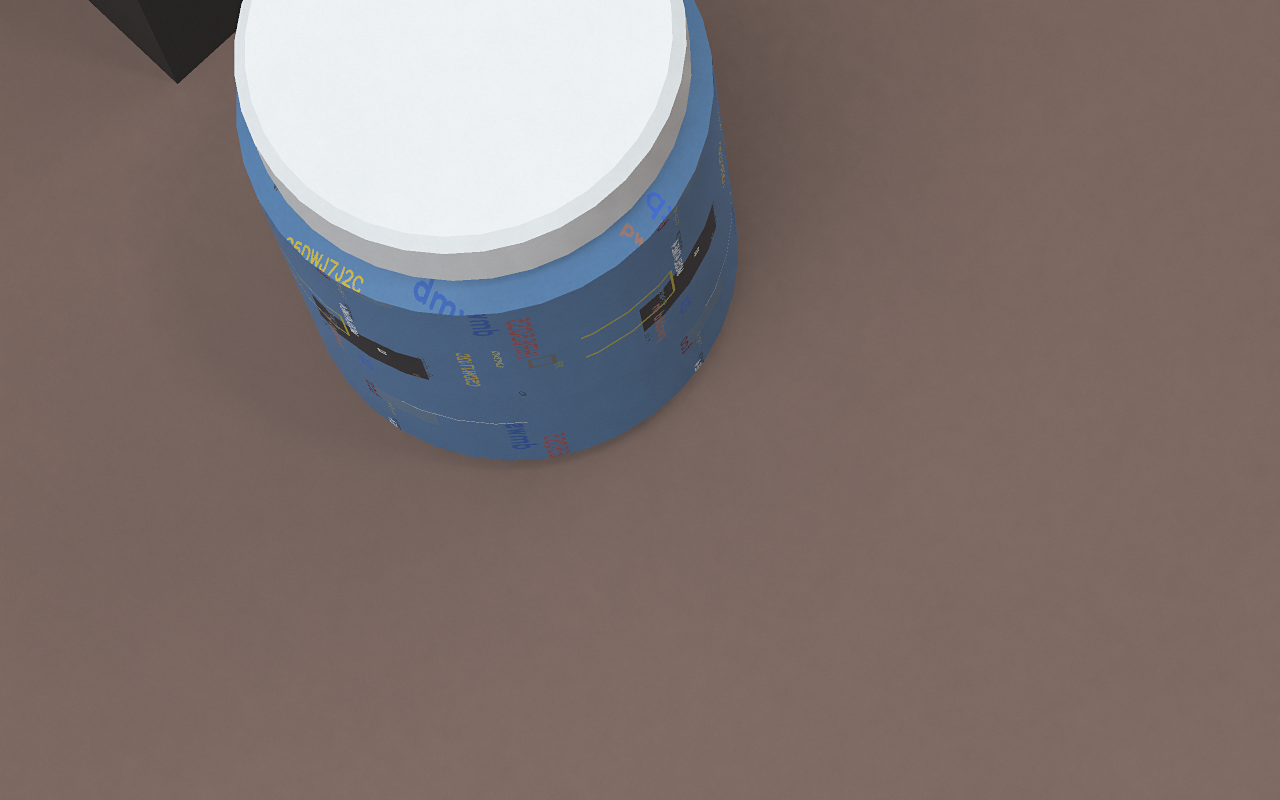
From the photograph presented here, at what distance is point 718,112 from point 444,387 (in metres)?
0.064

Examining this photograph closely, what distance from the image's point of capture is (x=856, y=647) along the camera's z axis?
0.624m

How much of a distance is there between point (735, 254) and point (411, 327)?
0.081 meters

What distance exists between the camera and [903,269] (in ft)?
2.120

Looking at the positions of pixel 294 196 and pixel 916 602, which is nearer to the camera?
pixel 294 196

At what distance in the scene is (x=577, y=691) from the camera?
62.5 centimetres

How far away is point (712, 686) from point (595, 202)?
107 mm

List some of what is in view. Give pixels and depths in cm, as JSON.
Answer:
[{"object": "jar", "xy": [496, 206], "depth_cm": 55.2}]

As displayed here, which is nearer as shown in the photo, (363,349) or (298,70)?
(298,70)

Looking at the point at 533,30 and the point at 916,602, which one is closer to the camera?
the point at 533,30

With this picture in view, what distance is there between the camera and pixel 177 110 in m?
0.668

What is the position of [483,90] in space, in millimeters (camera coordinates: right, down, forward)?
(-24, -47, 559)

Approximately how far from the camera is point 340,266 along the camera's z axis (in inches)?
22.46

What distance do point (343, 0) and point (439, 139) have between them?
29mm

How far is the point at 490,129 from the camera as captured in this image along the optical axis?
55.6 cm

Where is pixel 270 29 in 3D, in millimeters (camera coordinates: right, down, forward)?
(-57, -57, 565)

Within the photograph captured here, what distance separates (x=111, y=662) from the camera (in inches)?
24.94

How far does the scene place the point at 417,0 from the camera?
56.5 cm
